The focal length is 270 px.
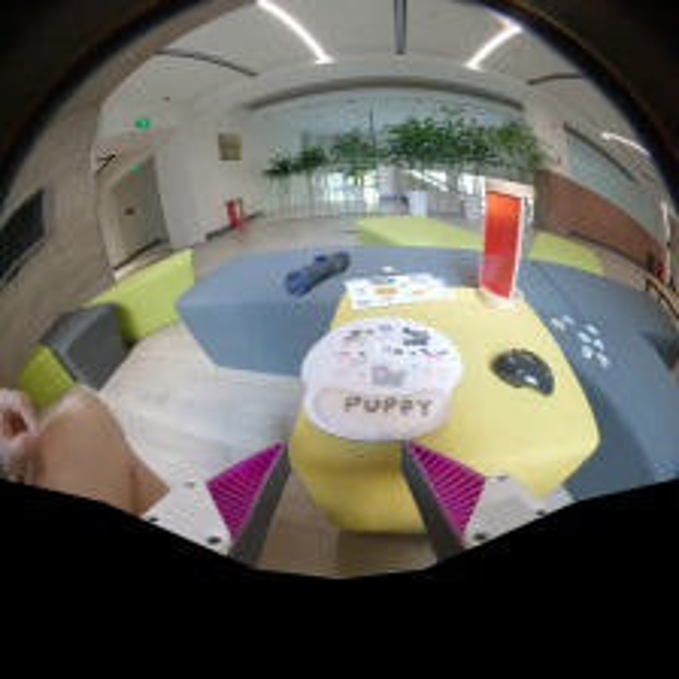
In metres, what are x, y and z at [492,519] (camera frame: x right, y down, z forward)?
(0.053, 0.063, 0.063)

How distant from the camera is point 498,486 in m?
0.083

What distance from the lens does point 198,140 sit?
344.8 centimetres

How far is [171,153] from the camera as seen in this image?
3.310m

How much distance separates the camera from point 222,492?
91 mm

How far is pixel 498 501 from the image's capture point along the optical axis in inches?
2.87

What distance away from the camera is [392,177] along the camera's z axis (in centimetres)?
498.9

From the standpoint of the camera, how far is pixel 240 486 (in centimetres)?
9.9

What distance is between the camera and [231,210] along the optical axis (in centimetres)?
488.9

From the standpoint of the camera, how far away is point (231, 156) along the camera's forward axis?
14.425 ft

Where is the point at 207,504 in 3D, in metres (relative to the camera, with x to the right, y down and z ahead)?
(-0.052, 0.065, 0.079)

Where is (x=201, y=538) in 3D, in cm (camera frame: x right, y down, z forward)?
(-4.5, 6.5, 5.8)
